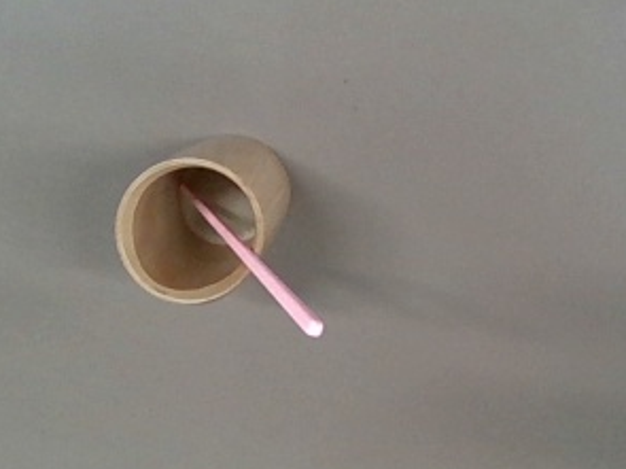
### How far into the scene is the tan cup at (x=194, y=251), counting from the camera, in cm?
53.7cm

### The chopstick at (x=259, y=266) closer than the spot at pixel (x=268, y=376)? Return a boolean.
true

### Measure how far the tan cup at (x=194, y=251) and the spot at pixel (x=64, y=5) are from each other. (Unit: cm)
18.3cm

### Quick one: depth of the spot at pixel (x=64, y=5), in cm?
55.1cm

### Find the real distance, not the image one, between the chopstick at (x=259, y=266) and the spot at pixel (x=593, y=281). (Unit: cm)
26.2cm

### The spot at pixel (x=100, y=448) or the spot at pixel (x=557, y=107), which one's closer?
the spot at pixel (x=557, y=107)

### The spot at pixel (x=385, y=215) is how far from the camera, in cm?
56.5cm

